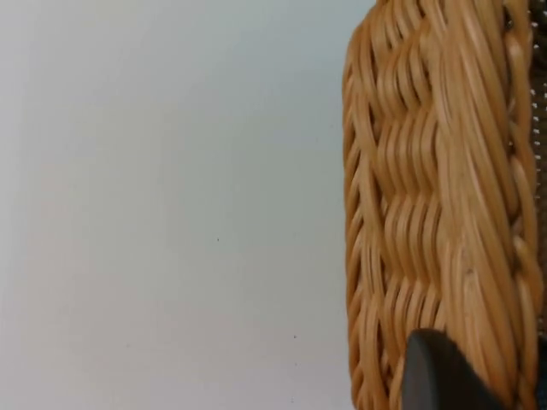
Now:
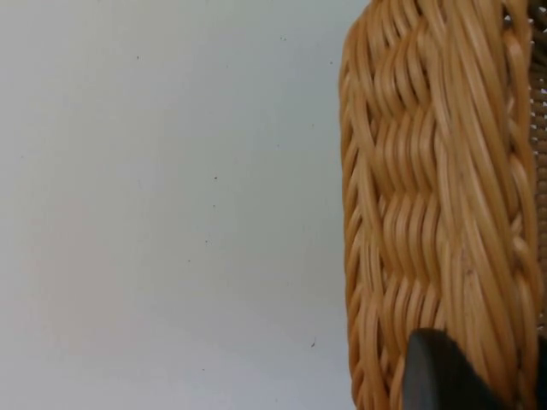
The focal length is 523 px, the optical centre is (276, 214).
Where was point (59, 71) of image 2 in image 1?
[159, 263]
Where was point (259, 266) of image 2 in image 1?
out of view
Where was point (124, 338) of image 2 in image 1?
out of view
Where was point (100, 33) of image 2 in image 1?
[191, 226]
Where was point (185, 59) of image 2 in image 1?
[263, 235]
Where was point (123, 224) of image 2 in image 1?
[219, 395]
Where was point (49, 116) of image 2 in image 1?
[153, 304]
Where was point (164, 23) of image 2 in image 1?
[242, 208]
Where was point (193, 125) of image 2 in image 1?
[274, 292]
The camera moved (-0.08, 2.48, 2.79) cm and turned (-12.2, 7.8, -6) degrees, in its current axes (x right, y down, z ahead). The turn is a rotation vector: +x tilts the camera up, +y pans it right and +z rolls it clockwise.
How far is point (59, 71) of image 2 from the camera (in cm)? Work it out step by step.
Match in image 1: (159, 263)
Lens distortion: small
With the camera's turn undone = (159, 263) rotated by (12.2, -7.8, 6) degrees = (82, 134)
Parallax in y = 134 - 71 = 63 px
Pixels from centre = 134 - 214 = -80 px
Depth = (focal length * move down - pixels from centre * move ahead) / parallax = (523 * 2.48 - (-80) * 2.79) / 63 = (1297.04 - (-223.2)) / 63 = 1520.24 / 63 = 24.1 cm
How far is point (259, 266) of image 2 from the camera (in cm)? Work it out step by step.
Match in image 1: out of view, so can't triangulate
Depth ≈ 28.2 cm
